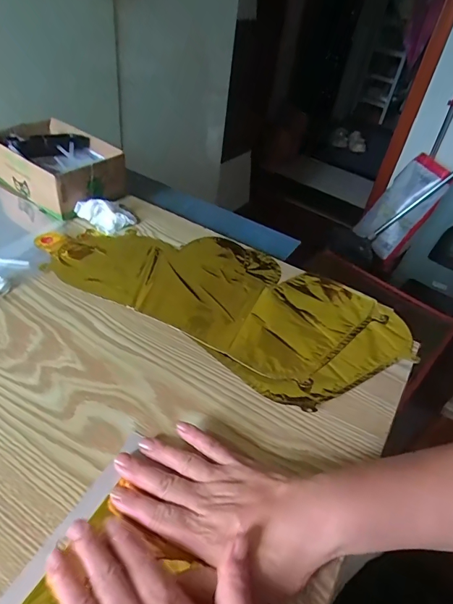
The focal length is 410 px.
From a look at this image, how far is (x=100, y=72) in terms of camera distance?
40.10 inches

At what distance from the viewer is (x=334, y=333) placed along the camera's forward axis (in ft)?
1.569

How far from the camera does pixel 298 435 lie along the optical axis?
1.220ft

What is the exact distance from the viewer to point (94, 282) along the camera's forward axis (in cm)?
50.9

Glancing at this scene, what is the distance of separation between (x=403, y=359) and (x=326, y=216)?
6.389ft

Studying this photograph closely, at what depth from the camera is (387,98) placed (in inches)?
92.87

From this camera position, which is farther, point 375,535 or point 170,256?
point 170,256

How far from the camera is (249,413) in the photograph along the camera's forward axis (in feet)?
1.270

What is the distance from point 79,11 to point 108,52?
0.093 metres

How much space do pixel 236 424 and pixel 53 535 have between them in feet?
0.549

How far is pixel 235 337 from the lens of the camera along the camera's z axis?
0.459 meters

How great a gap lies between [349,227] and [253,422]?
2080 mm

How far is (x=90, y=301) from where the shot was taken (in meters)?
0.477

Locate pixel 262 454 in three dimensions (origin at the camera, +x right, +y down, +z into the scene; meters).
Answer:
(0.031, 0.134, 0.357)

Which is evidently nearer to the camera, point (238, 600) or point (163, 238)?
point (238, 600)

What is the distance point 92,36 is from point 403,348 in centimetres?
96.8

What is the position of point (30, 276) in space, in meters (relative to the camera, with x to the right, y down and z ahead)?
(-0.241, -0.032, 0.500)

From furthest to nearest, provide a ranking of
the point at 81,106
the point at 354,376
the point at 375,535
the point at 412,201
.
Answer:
the point at 412,201
the point at 81,106
the point at 354,376
the point at 375,535

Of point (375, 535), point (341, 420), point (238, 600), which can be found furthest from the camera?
point (341, 420)

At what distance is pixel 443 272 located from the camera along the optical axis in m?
1.878

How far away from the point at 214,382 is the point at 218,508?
0.136 meters

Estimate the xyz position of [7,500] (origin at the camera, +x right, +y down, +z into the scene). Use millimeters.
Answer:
(-166, 150, 308)

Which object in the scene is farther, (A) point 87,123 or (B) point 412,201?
(B) point 412,201
